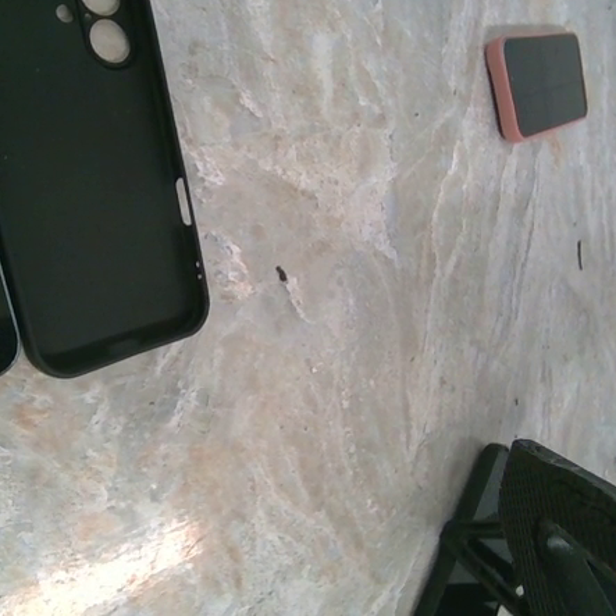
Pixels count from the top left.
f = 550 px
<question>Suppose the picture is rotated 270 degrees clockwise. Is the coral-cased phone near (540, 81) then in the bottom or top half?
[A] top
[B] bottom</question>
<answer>A</answer>
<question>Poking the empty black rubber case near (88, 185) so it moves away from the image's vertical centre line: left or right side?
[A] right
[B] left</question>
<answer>A</answer>
